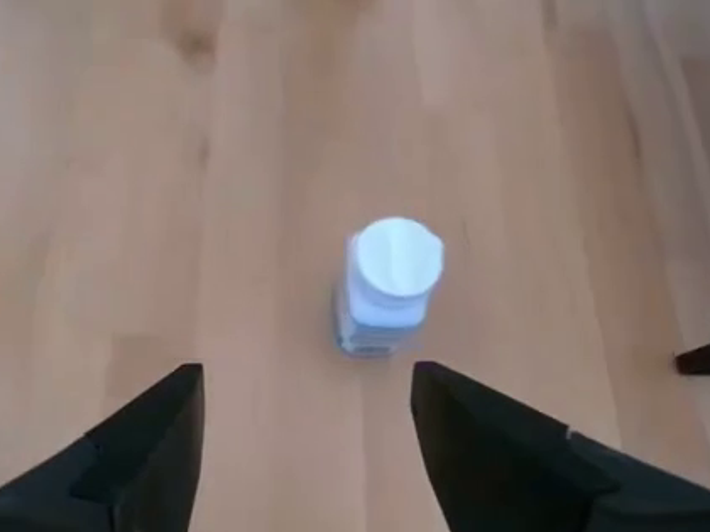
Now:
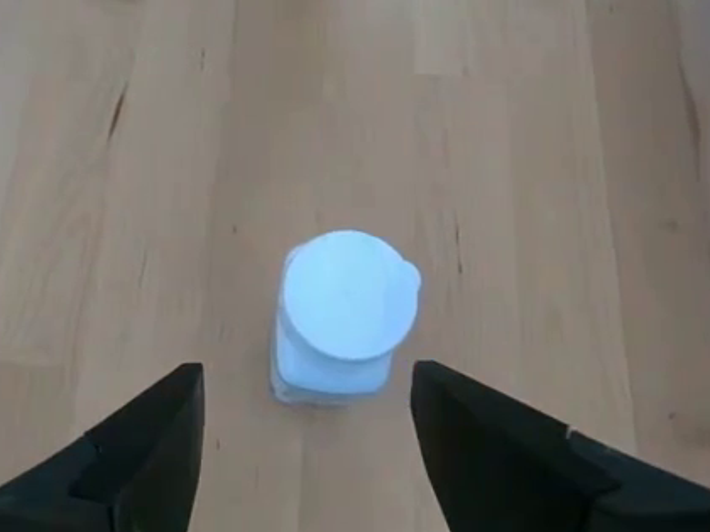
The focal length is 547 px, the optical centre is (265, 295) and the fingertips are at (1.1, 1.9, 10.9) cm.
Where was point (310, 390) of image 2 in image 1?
[372, 334]
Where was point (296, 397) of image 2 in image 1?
[360, 343]
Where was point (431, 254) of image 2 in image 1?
[446, 236]
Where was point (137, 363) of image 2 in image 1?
[237, 332]
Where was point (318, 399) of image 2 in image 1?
[377, 342]
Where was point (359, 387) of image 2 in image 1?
[408, 324]
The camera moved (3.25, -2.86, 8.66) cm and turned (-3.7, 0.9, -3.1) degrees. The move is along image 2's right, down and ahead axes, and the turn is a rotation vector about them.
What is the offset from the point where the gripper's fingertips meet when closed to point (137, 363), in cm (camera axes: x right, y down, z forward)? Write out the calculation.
Match in image 1: (237, 332)
Lens distortion: small
With the camera's turn undone = (237, 332) rotated by (3.7, -0.9, 3.1) degrees = (227, 295)
Disparity in x = 227 - 137 = 90 px
Pixels from centre = 227 - 265 = -38 px
Depth = (focal length × move right - pixels from centre × move ahead) / disparity = (547 × 3.25 - (-38) × 8.66) / 90 = (1777.75 - (-329.08)) / 90 = 2106.83 / 90 = 23.4 cm
Right of the camera = (x - centre x) × depth / focal length = (137 - 265) × 23.4 / 547 = -5.5 cm
Down from the camera = (y - centre y) × depth / focal length = (363 - 295) × 23.4 / 547 = 2.9 cm
From the fingertips = (right, down, depth) - fingertips = (-5.5, 2.9, 23.4) - (1.1, 1.9, 10.9) = (-6.6, 1.0, 12.5) cm
Between the fingers? no
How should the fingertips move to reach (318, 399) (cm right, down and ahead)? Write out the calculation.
Match in image 1: (377, 342)
Lens distortion: small
With the camera's turn undone = (377, 342) rotated by (3.7, -0.9, 3.1) degrees = (366, 312)
Disparity in y = 312 - 399 = -87 px
Pixels from centre = 312 - 295 = 17 px
Depth = (focal length × move down - pixels from centre × move ahead) / disparity = (547 × (-2.86) - 17 × 8.66) / (-87) = (-1564.42 - 147.22) / (-87) = -1711.64 / (-87) = 19.7 cm
Right of the camera = (x - centre x) × depth / focal length = (318 - 265) × 19.7 / 547 = 1.9 cm
Down from the camera = (y - centre y) × depth / focal length = (399 - 295) × 19.7 / 547 = 3.7 cm
From the fingertips = (right, down, depth) - fingertips = (1.9, 3.7, 19.7) - (1.1, 1.9, 10.9) = (0.8, 1.8, 8.8) cm
Between the fingers? no
